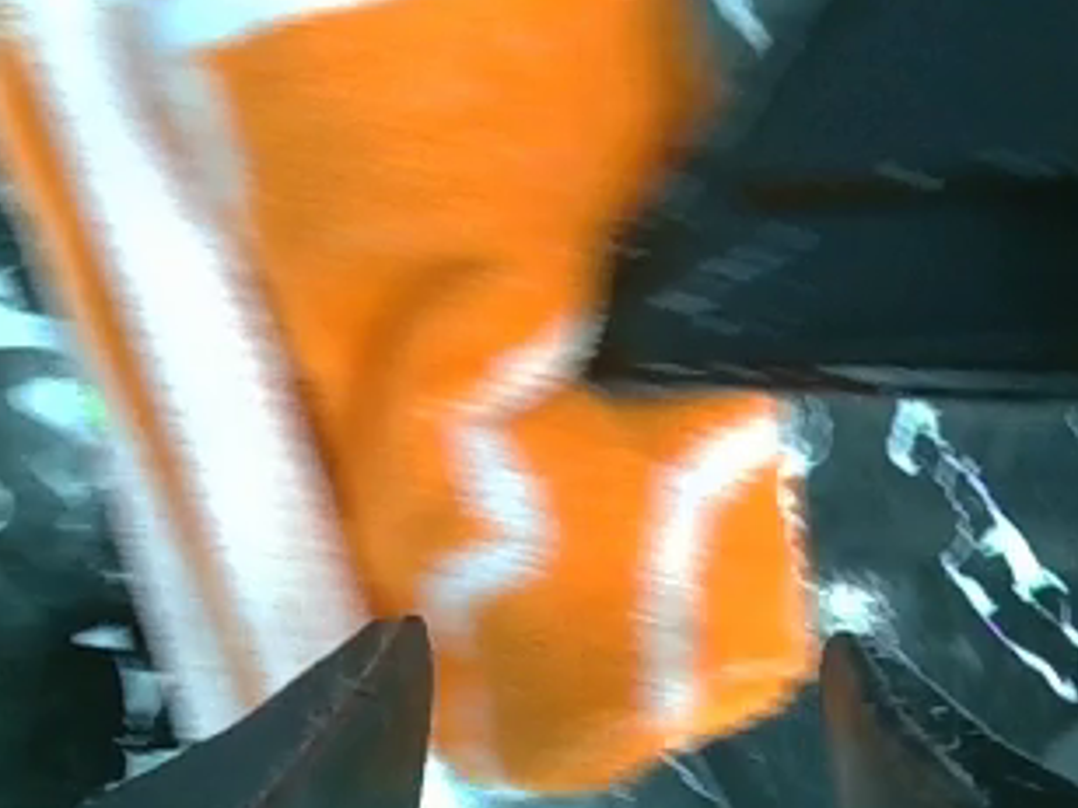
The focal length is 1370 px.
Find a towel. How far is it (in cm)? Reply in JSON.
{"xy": [337, 64], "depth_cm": 15.3}
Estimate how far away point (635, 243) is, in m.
0.169
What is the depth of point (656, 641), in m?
0.169
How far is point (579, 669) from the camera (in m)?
0.168
